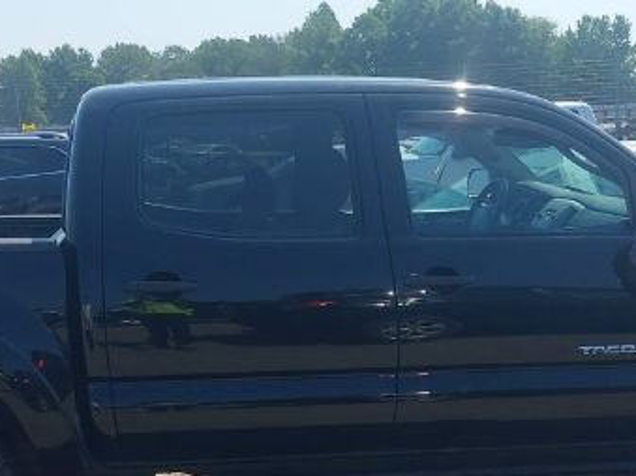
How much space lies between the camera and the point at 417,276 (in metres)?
5.39

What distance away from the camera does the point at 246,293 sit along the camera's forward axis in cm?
529

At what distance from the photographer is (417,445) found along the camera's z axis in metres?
5.49

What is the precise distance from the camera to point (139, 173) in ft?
17.9

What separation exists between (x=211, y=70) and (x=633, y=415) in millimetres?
20194

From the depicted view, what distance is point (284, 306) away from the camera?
5.31 metres

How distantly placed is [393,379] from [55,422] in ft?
4.17

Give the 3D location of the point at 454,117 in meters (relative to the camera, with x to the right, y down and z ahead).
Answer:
(0.54, -0.47, 5.70)

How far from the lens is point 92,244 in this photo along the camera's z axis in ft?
17.4

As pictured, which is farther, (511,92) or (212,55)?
(212,55)

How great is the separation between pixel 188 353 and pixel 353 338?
618 millimetres

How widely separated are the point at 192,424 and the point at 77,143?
3.81 ft

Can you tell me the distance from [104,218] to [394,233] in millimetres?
1095

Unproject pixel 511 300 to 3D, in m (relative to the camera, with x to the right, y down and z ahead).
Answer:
(0.73, 0.24, 5.44)

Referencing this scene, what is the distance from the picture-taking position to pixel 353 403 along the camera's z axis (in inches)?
212

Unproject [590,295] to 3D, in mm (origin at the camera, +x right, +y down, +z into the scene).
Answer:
(1043, 221, 5511)

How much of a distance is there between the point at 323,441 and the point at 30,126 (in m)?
21.7

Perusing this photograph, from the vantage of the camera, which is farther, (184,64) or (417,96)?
(184,64)

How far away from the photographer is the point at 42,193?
1513 cm

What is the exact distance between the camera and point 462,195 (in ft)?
18.5
